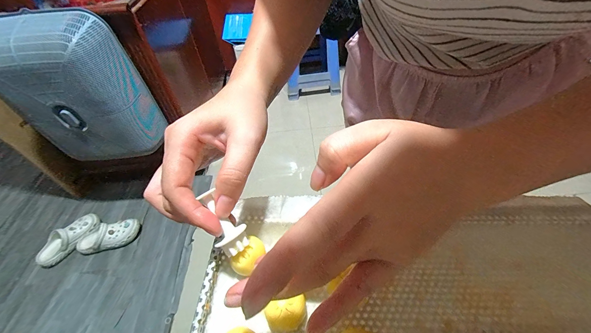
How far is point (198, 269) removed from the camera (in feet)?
3.377

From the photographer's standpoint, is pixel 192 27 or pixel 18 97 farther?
pixel 192 27

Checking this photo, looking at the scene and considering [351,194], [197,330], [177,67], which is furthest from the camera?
[177,67]

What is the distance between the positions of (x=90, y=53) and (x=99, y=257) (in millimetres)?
819

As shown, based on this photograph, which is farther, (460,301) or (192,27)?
(192,27)

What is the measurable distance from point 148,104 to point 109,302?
0.765 meters

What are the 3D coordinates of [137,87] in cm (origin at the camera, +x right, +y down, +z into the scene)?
(-57.0, -28.4, 92.1)

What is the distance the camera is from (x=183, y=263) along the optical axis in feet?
3.422

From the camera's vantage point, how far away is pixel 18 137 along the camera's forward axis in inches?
43.12

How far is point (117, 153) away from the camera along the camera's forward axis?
3.252 feet

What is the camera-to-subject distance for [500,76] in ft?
1.134

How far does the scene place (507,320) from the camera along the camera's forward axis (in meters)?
0.169

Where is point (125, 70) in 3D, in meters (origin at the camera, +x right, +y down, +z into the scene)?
(-0.577, -0.324, 0.865)

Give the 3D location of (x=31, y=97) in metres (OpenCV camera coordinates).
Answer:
(-0.805, -0.210, 0.779)

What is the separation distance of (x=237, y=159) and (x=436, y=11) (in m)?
0.205

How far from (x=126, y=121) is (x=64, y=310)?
750mm

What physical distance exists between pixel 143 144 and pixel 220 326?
1033 mm

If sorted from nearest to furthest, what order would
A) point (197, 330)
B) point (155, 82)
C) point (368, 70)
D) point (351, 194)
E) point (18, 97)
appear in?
point (351, 194) → point (197, 330) → point (368, 70) → point (18, 97) → point (155, 82)

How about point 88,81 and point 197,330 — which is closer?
point 197,330

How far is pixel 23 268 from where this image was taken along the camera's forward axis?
1.084 meters

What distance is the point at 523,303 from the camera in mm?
176

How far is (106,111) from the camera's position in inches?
34.05

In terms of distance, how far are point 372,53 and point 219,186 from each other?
361mm
